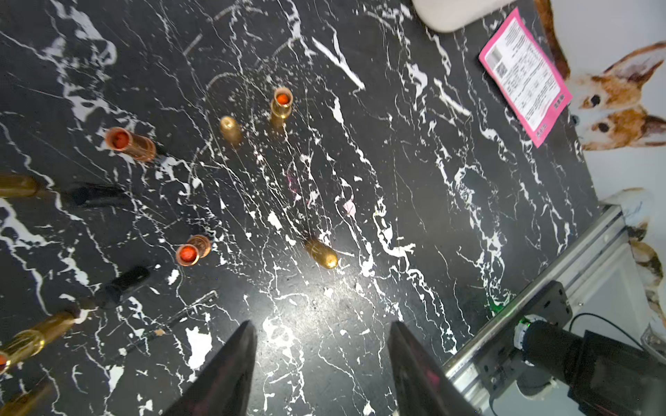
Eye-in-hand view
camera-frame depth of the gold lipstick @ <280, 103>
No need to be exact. Approx. 0.21 meters
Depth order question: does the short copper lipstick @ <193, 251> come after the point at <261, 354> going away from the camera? No
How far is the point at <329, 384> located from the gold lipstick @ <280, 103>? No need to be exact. Approx. 0.30 meters
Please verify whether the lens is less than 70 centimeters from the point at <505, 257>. Yes
